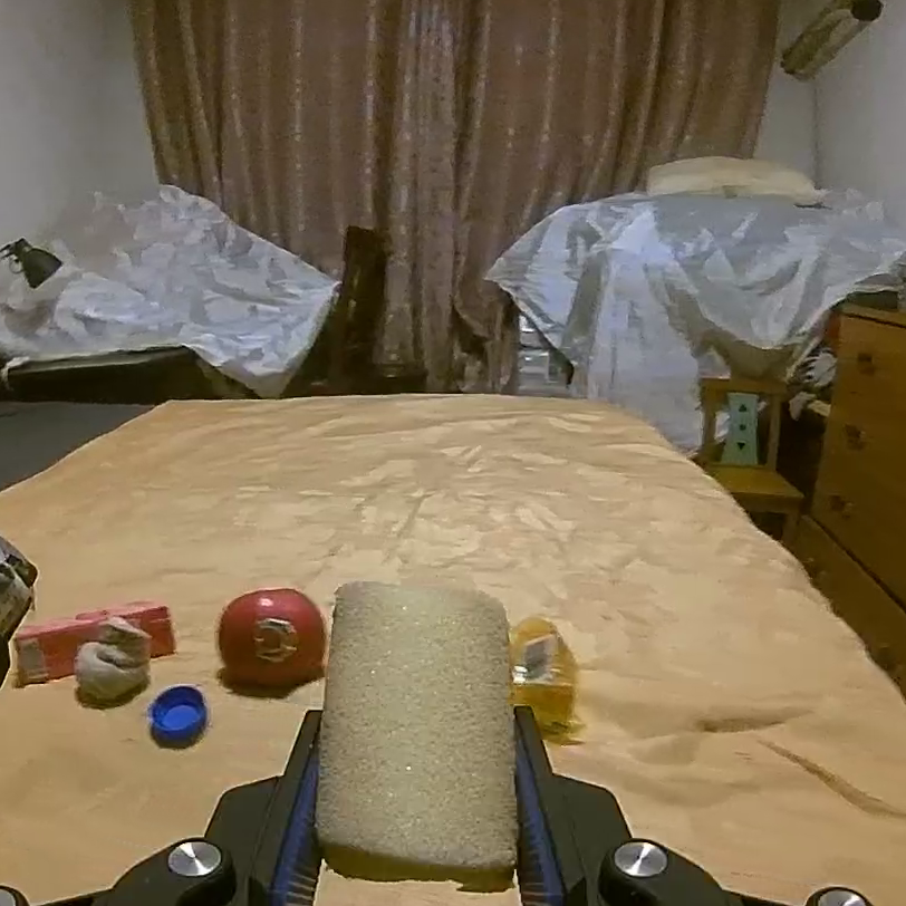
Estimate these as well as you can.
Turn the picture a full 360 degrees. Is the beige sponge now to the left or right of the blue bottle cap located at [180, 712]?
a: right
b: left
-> a: right
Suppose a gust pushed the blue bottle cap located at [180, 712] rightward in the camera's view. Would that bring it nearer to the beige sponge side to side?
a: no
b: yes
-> b: yes
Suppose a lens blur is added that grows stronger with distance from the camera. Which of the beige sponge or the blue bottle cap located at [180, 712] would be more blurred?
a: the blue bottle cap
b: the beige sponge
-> a: the blue bottle cap
